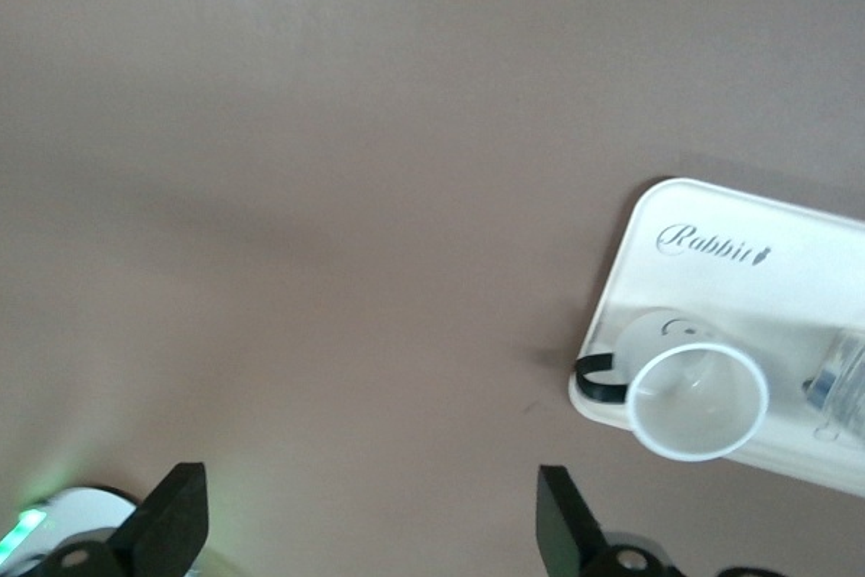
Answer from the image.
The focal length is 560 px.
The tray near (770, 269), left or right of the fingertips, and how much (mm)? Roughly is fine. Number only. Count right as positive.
+306
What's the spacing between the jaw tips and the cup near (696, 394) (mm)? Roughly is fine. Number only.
419
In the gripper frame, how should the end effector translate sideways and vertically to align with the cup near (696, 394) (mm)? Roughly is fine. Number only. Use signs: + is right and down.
+263, +63
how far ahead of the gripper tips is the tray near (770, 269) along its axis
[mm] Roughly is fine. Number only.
294
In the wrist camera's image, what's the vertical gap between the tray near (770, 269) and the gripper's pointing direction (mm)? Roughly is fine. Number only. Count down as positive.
-48
